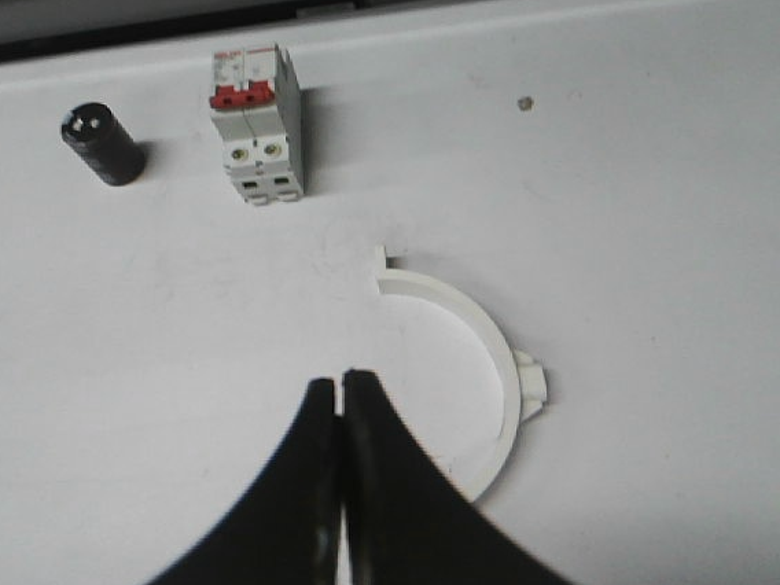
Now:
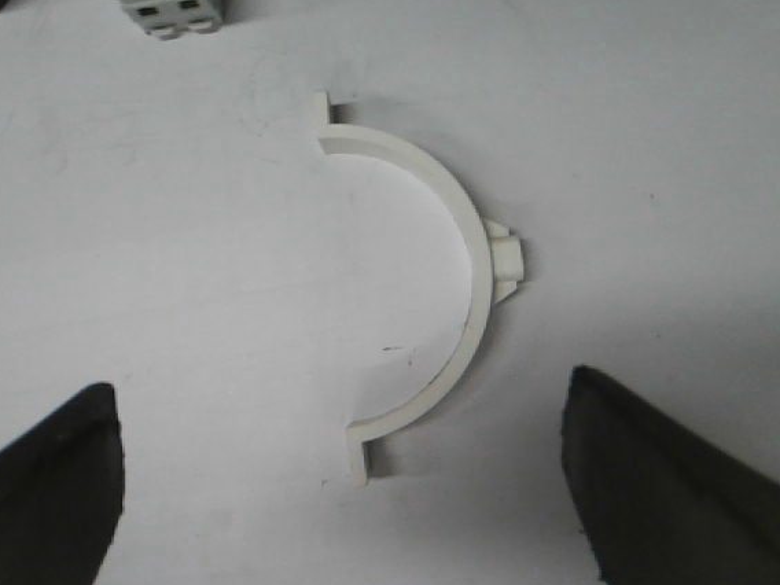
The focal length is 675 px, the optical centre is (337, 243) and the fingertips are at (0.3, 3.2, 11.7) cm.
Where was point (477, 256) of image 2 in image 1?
[507, 381]
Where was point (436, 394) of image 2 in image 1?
[471, 495]
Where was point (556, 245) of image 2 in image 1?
[574, 375]
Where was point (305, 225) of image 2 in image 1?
[363, 350]
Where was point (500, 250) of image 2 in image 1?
[526, 374]
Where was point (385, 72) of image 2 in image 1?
[431, 233]
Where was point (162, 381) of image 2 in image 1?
[233, 476]
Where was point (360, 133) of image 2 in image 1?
[411, 276]
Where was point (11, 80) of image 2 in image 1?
[136, 231]
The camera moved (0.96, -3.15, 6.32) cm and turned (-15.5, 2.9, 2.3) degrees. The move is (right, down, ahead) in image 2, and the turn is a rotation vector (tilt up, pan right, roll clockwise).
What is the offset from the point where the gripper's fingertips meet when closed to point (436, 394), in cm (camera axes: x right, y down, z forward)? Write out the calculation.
Match in image 1: (471, 495)
Lens distortion: small
Corrected for the turn = (471, 495) rotated by (15.5, -2.9, -2.3) degrees = (435, 296)
Parallax in y = 296 - 394 = -98 px
Pixels from centre = 296 - 243 = 53 px
Depth = (focal length * move down - pixels from centre * move ahead) / parallax = (675 * (-3.15) - 53 * 6.32) / (-98) = (-2126.25 - 334.96) / (-98) = -2461.21 / (-98) = 25.1 cm
Right of the camera = (x - centre x) * depth / focal length = (436 - 337) * 25.1 / 675 = 3.7 cm
Down from the camera = (y - centre y) * depth / focal length = (394 - 243) * 25.1 / 675 = 5.6 cm
From the fingertips = (right, down, depth) - fingertips = (3.7, 5.6, 25.1) - (0.3, 3.2, 11.7) = (3.4, 2.4, 13.4) cm
Would closing now pinch that exact spot? no
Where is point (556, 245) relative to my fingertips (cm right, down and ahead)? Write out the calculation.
Match in image 1: (574, 375)
Lens distortion: small
Corrected for the turn = (574, 375) rotated by (15.5, -2.9, -2.3) degrees = (534, 181)
Parallax in y = 181 - 245 = -64 px
Pixels from centre = 181 - 243 = -62 px
Depth = (focal length * move down - pixels from centre * move ahead) / parallax = (675 * (-3.15) - (-62) * 6.32) / (-64) = (-2126.25 - (-391.84)) / (-64) = -1734.41 / (-64) = 27.1 cm
Right of the camera = (x - centre x) * depth / focal length = (556 - 337) * 27.1 / 675 = 8.8 cm
Down from the camera = (y - centre y) * depth / focal length = (245 - 243) * 27.1 / 675 = 0.1 cm
From the fingertips = (right, down, depth) - fingertips = (8.8, 0.1, 27.1) - (0.3, 3.2, 11.7) = (8.5, -3.1, 15.4) cm
Would closing now pinch that exact spot? no
